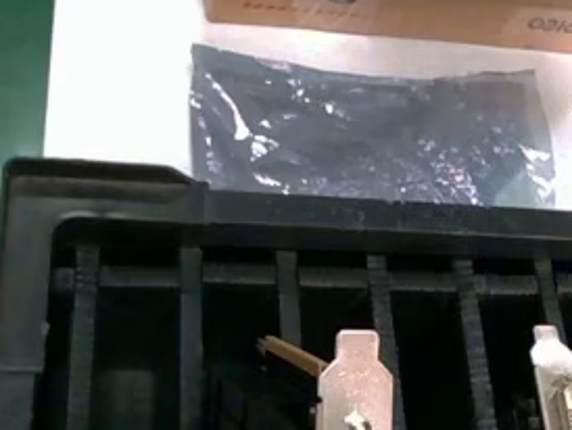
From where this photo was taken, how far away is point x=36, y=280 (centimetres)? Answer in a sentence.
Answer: From where the picture was taken, point x=36, y=280 is about 29.1 centimetres away.
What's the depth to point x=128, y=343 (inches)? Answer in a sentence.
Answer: From where the picture was taken, point x=128, y=343 is about 14.3 inches away.
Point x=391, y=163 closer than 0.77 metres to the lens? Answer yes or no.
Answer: yes
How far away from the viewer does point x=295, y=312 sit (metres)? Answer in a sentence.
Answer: The distance between the lens and point x=295, y=312 is 0.336 metres.
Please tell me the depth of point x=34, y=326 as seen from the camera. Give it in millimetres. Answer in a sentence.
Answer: Seen from the camera, point x=34, y=326 lies at a depth of 284 millimetres.
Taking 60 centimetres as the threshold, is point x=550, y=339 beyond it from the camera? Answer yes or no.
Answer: no
